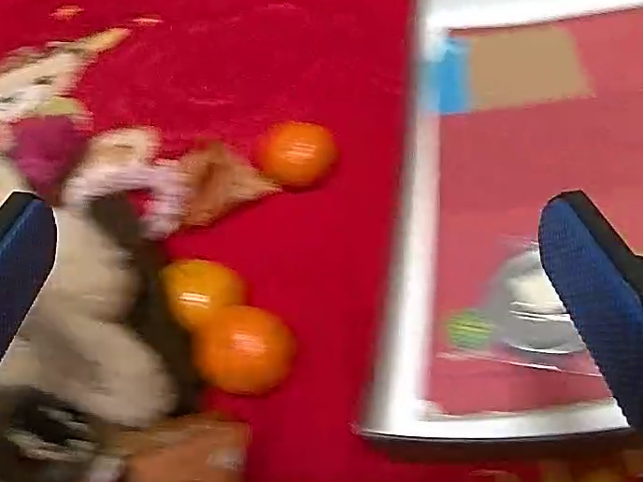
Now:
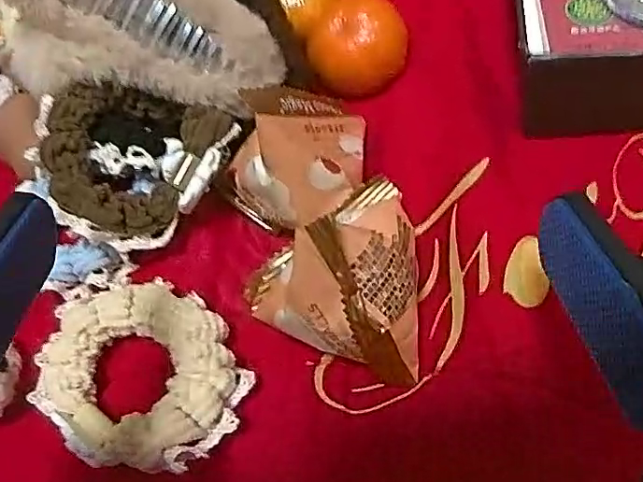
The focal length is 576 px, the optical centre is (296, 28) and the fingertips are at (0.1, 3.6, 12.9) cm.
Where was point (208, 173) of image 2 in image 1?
[105, 477]
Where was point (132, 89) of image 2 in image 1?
[44, 385]
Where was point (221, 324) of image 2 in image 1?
out of view
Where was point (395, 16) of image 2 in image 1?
[280, 329]
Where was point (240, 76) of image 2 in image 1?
[127, 404]
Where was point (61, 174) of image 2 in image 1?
out of view
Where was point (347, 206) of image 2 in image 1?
out of view
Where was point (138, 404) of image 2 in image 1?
out of view
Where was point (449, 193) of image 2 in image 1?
out of view
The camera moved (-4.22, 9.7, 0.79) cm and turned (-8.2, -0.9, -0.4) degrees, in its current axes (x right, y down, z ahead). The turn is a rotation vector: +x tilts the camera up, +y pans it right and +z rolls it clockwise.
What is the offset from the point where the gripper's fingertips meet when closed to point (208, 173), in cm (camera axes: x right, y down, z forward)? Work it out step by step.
In image 1: (105, 477)
Lens distortion: too large to triangulate
Estimated depth ≈ 17.2 cm
Right of the camera ≈ -2.7 cm
Down from the camera ≈ 4.5 cm
Offset = (right, down, depth) - fingertips = (-2.7, 4.5, 17.2) - (0.1, 3.6, 12.9) = (-2.8, 0.9, 4.3) cm
Would closing now pinch that exact spot? no
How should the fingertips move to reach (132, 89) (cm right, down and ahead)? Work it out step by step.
In image 1: (44, 385)
Lens distortion: too large to triangulate
Estimated depth ≈ 20.2 cm
Right of the camera ≈ -6.0 cm
Down from the camera ≈ 2.2 cm
Offset = (right, down, depth) - fingertips = (-6.0, 2.2, 20.2) - (0.1, 3.6, 12.9) = (-6.1, -1.4, 7.3) cm
Would closing now pinch that exact spot? no
